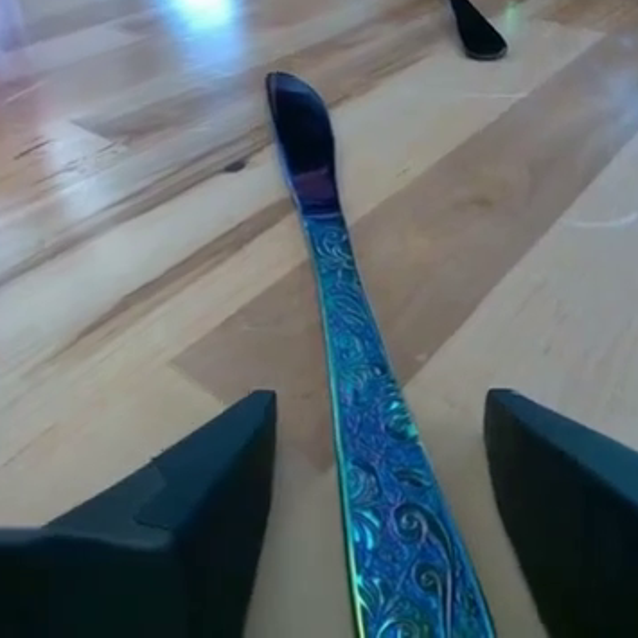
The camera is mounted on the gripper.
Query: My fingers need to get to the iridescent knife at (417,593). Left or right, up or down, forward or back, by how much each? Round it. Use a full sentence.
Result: The gripper-frame move from the fingertips to the iridescent knife at (417,593) is 0 inches to the right, 1 inch down and 1 inch back.
